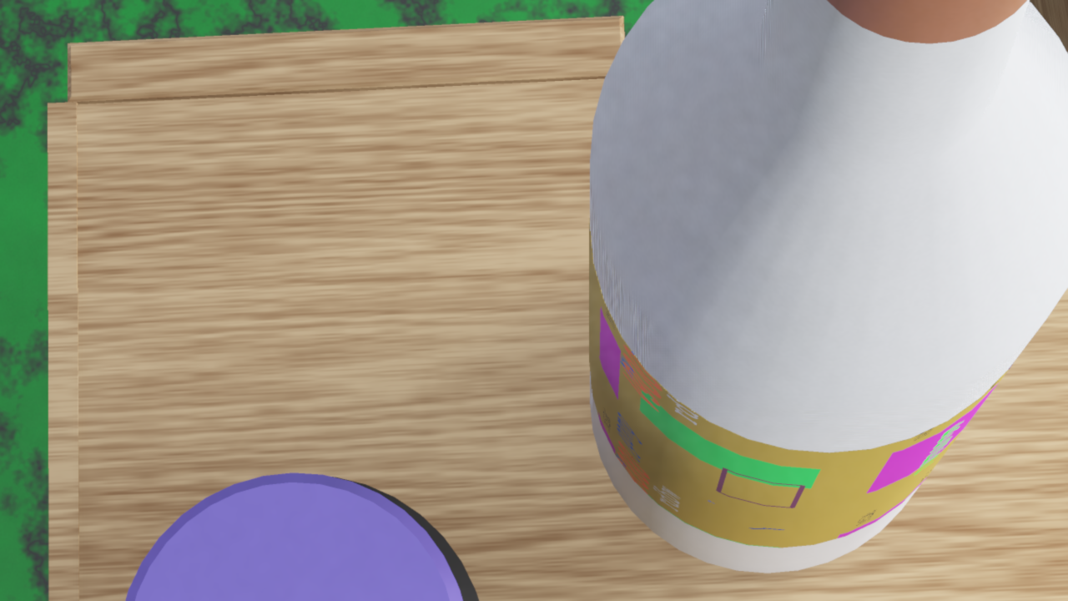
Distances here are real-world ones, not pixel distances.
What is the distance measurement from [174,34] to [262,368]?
598 millimetres

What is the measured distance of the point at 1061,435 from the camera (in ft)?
1.879

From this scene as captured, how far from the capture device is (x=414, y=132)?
591 millimetres

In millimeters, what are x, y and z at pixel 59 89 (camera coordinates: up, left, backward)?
(92, 207, -1150)

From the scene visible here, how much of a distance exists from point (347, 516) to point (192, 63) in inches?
6.92

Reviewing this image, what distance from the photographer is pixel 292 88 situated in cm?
59.5

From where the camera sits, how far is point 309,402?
1.895 feet

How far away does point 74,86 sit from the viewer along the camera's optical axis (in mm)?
595

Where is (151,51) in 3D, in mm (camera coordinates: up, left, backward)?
(56, 87, -597)

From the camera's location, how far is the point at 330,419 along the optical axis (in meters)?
0.577

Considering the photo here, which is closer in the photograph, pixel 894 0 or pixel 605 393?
pixel 894 0

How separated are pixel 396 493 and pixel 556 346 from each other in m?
0.048

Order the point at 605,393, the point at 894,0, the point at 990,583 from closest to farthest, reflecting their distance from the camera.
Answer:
the point at 894,0, the point at 605,393, the point at 990,583

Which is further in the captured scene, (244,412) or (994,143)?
(244,412)

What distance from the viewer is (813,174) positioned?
346mm

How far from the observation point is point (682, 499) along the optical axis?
1.660ft

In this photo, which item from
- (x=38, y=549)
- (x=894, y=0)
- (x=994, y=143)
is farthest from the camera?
(x=38, y=549)

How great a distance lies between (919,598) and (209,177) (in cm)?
18.2

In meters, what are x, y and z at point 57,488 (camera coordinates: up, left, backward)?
(-0.041, 0.104, -0.574)

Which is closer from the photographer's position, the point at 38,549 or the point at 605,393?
the point at 605,393

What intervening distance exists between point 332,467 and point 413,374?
2.7 cm

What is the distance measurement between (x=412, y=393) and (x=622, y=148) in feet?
0.662

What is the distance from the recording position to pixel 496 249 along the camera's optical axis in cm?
58.5
